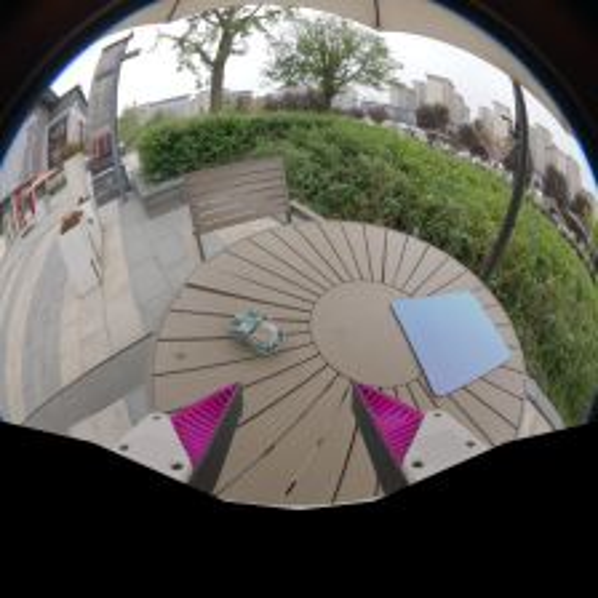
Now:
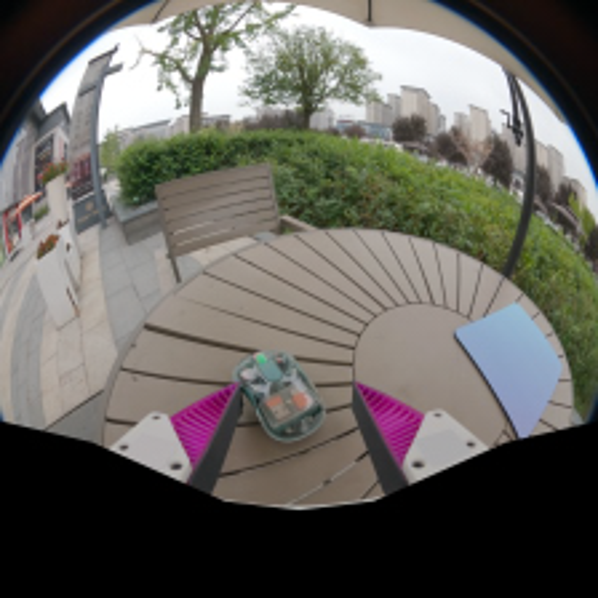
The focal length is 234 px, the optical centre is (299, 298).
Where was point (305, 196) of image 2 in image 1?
[320, 179]
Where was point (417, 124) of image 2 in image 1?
[441, 112]
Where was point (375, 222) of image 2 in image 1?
[381, 209]
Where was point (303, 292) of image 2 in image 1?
[290, 267]
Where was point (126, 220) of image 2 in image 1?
[148, 196]
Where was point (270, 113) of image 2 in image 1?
[292, 92]
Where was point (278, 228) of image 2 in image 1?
[288, 212]
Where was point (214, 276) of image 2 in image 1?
[233, 253]
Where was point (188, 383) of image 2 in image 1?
[214, 316]
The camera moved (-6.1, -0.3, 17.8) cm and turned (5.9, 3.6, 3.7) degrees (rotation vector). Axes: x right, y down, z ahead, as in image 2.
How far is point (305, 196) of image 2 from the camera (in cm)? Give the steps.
Match in image 1: (320, 179)
Lens distortion: too large to triangulate
Depth ≈ 218.2 cm
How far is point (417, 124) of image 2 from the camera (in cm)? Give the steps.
Match in image 1: (441, 112)
Lens distortion: too large to triangulate
Depth ≈ 362.0 cm
